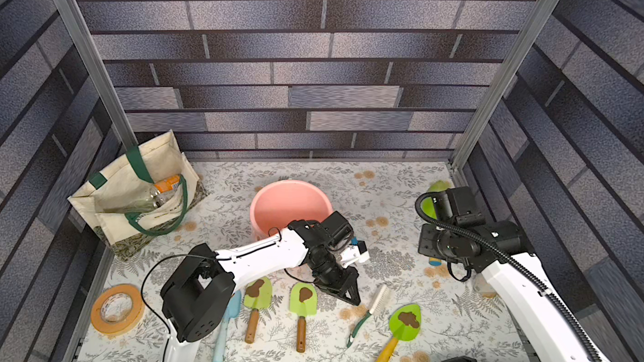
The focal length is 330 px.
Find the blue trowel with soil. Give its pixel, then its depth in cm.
(222, 332), 83.8 cm
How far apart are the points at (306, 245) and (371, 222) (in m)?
0.508
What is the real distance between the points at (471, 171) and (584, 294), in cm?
55.7
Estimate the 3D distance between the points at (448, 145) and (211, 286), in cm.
108.4
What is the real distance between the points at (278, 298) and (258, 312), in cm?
6.8
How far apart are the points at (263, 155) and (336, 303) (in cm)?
61.7
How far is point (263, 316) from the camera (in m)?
0.877
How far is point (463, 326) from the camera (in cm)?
85.8
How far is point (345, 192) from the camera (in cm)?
114.8
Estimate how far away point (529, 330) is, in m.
0.451
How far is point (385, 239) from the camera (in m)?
1.025
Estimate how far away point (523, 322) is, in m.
0.459
